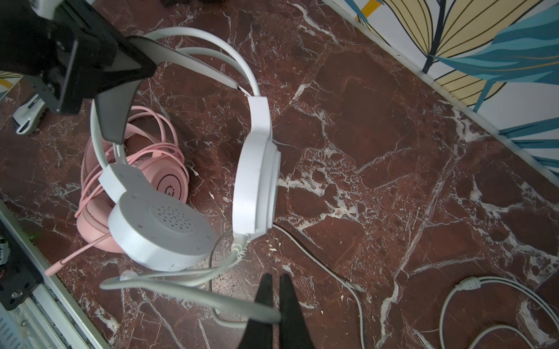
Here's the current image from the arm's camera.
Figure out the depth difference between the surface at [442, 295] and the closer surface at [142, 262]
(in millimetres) 158 millimeters.
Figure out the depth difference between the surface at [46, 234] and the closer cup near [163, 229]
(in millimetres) 197 millimeters.
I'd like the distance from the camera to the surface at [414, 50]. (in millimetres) 363 millimeters.
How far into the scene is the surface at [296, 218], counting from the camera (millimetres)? 347 millimeters.
